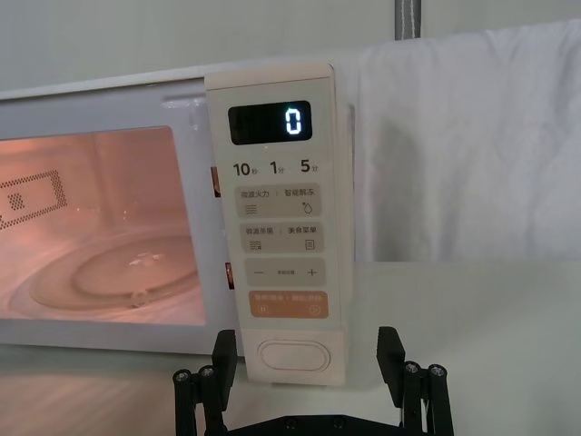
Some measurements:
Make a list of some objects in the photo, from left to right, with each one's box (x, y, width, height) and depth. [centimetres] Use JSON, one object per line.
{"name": "white microwave oven", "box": [0, 63, 353, 321], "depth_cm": 59.6}
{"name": "glass turntable plate", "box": [27, 233, 171, 78], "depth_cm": 43.1}
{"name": "white cloth", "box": [355, 21, 226, 240], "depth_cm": 51.8}

